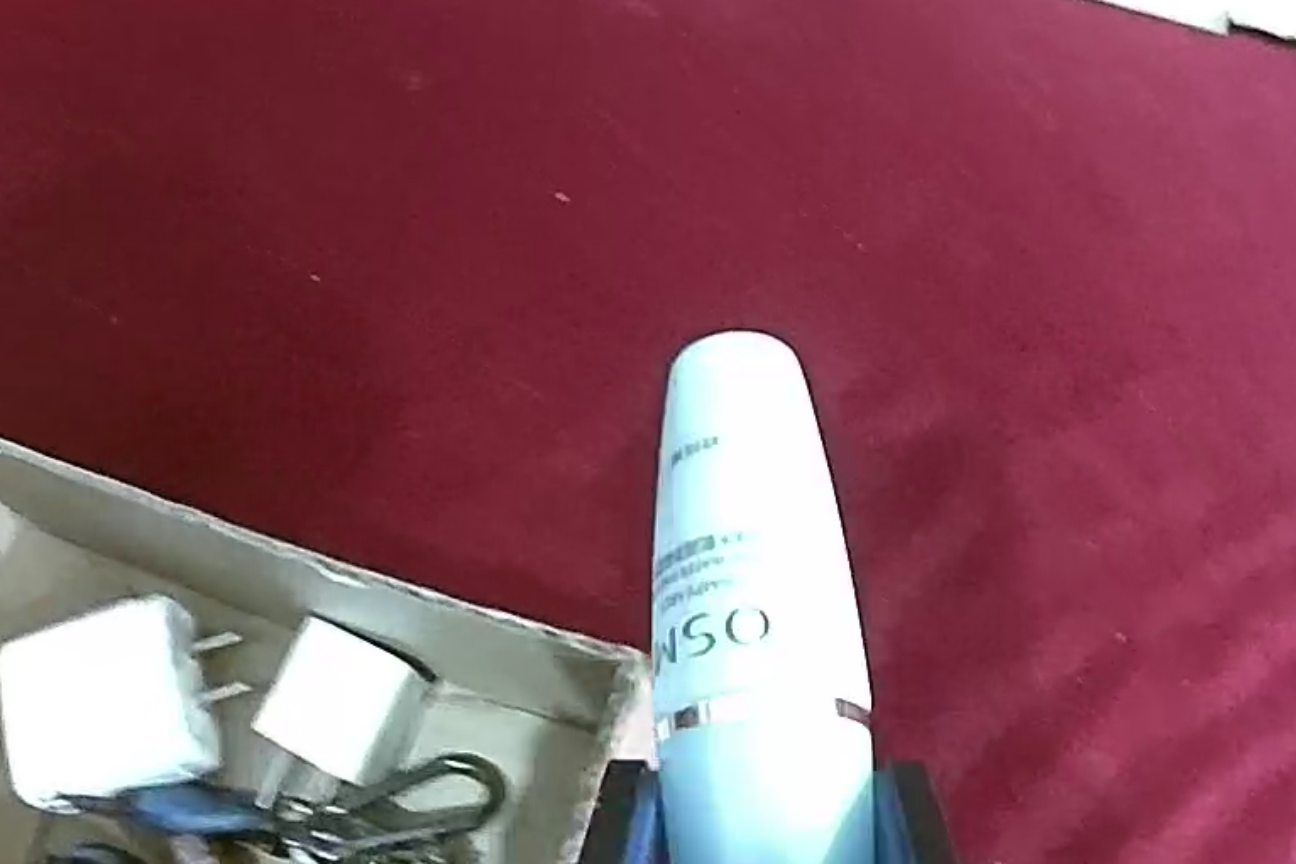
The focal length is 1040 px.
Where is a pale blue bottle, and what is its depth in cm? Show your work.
Pixel: (763, 705)
Opposite edges: (652, 671), (866, 657)
Span in the image = sqrt((866 - 652)^2 + (671 - 657)^2) = 214 px
True span: about 2.6 cm
Depth = focal length * true span / span in the image = 1040 * 2.6 / 214 = 12.6 cm
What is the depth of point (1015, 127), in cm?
30.1
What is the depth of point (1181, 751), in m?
0.228
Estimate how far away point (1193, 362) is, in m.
0.268
